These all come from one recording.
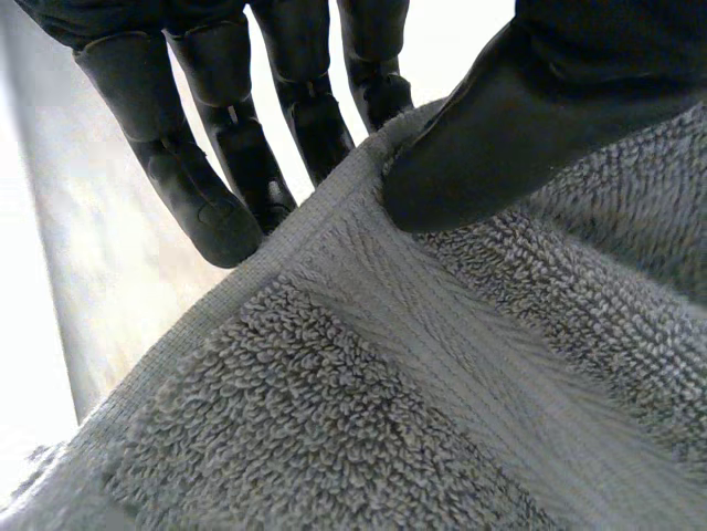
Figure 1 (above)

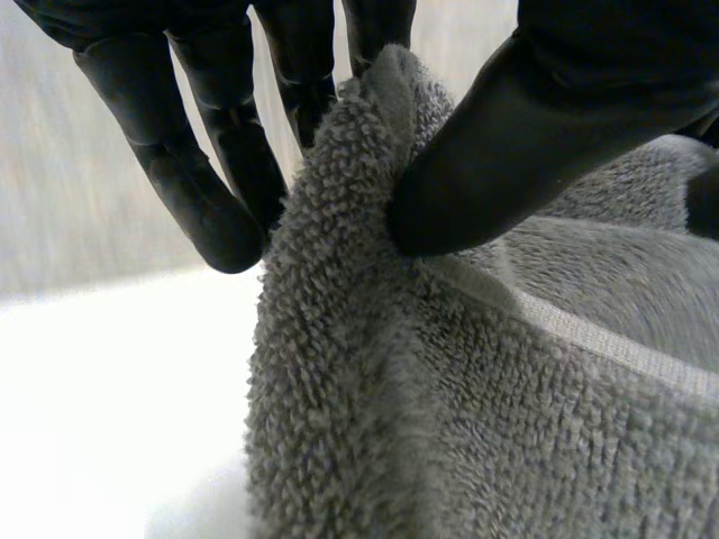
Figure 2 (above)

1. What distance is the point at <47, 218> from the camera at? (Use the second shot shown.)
0.508 m.
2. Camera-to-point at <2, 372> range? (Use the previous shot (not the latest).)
0.654 m.
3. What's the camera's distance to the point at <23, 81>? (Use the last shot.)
0.464 m.
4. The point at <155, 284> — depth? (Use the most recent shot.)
0.568 m.
